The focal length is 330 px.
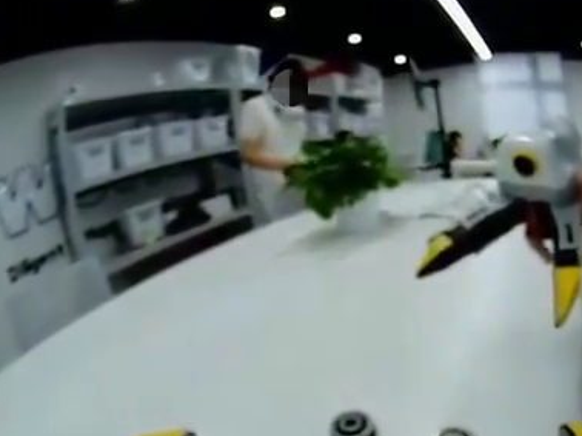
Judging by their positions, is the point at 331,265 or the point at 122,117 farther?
the point at 122,117

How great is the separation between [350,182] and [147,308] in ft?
2.118

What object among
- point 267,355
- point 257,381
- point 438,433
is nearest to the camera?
point 438,433

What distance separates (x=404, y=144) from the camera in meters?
5.250

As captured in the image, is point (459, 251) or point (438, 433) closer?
point (438, 433)

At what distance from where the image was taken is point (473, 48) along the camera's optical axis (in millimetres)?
4274

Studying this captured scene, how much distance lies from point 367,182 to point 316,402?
69.9cm

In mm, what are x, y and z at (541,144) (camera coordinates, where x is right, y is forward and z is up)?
(207, 219, 76)

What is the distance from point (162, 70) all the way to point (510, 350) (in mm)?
3318

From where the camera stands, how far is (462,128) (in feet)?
15.541

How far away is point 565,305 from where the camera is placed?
20.2 cm

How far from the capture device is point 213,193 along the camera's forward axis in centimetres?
315.3

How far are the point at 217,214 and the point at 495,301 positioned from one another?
2.571 metres

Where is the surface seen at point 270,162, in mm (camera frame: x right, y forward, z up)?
(-109, 1614, 274)

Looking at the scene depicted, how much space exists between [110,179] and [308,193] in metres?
1.529

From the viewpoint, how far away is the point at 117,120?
2387 mm

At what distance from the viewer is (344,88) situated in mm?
3942

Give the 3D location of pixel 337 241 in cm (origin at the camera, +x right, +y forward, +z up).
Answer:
(13.8, 95.2, -6.8)

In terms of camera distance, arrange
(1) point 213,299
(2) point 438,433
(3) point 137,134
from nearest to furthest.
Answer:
1. (2) point 438,433
2. (1) point 213,299
3. (3) point 137,134

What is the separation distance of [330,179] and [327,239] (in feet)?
0.635

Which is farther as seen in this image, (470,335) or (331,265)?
(331,265)

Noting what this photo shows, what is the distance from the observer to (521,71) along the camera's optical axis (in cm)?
390.3

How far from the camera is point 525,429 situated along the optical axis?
0.187 meters
